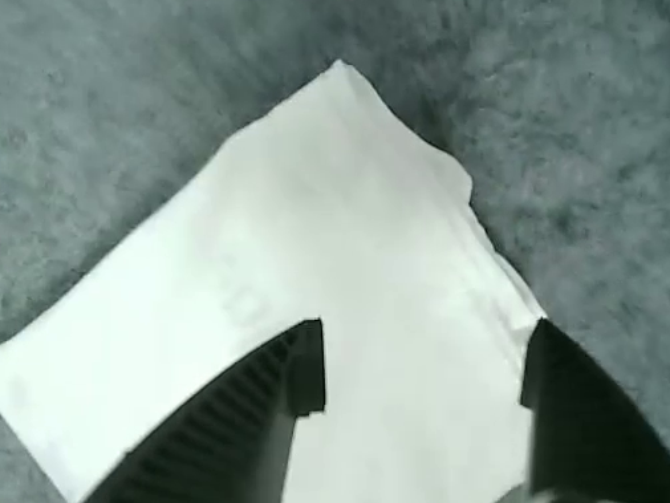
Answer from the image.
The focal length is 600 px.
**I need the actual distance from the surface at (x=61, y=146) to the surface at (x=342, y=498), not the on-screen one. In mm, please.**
160 mm.

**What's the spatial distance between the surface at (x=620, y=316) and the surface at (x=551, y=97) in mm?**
77 mm.

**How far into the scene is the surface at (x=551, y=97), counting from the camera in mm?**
197 mm.

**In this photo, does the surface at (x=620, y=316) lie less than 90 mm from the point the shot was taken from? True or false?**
False.

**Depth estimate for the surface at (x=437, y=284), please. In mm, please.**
206 mm.

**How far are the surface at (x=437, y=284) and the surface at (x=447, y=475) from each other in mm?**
67 mm.

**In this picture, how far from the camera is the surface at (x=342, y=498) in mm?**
214 mm.

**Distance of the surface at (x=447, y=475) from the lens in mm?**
209 mm.

